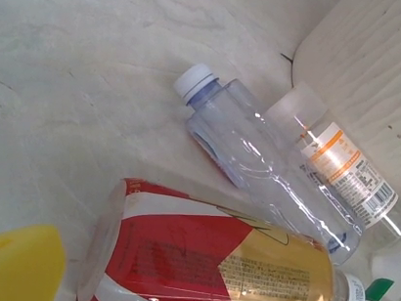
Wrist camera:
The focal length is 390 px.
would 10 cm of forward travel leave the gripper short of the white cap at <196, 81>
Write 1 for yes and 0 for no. 1
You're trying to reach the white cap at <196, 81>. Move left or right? Left for the white cap at <196, 81>.
